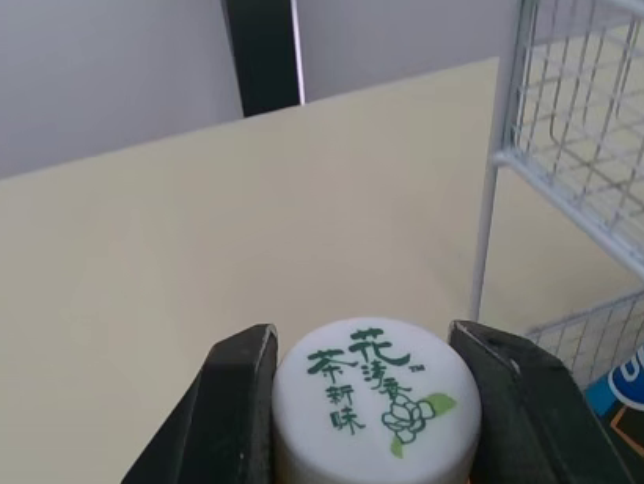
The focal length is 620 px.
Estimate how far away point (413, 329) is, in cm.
9.4
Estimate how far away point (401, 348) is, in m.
0.091
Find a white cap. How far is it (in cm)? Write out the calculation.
Location: (377, 401)
Opposite edges: (275, 434), (478, 434)
Apparent size = 478 - 275 = 203 px
Physical size ≈ 2.6 cm
Distance from the camera = focal length * physical size / apparent size = 620 * 2.6 / 203 = 7.9 cm
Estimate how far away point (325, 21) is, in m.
0.656
